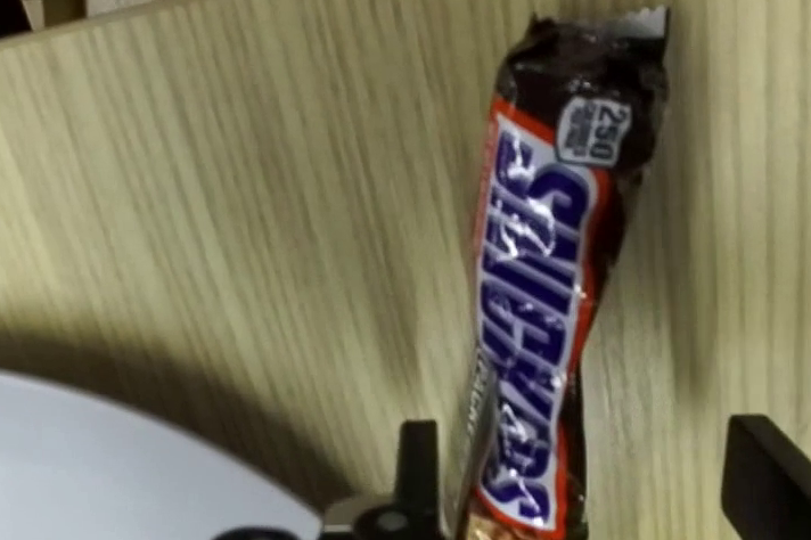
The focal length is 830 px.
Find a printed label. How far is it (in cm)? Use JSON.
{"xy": [543, 193], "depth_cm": 14.3}
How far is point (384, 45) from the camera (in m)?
0.160
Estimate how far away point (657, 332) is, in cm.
18.3
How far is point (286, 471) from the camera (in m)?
0.200
